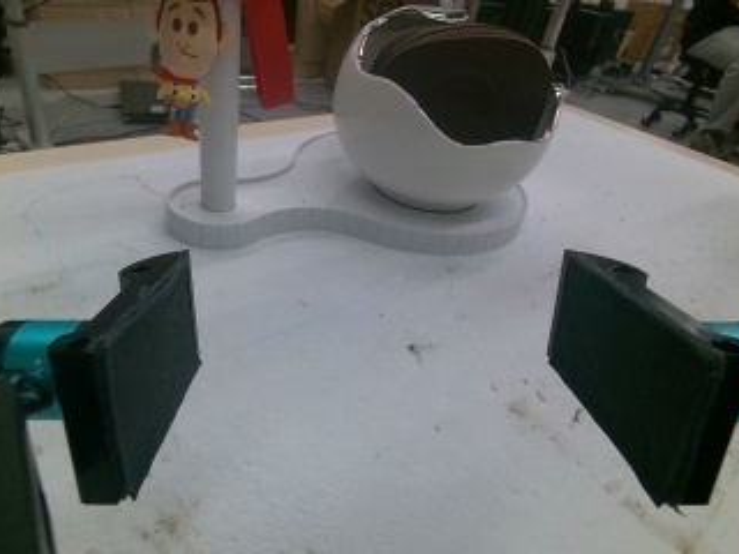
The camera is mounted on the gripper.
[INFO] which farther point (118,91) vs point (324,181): point (118,91)
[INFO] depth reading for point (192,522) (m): 0.152
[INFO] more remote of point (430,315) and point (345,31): point (345,31)
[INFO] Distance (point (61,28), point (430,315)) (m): 1.723
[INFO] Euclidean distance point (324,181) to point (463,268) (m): 0.107
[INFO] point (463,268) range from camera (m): 0.299
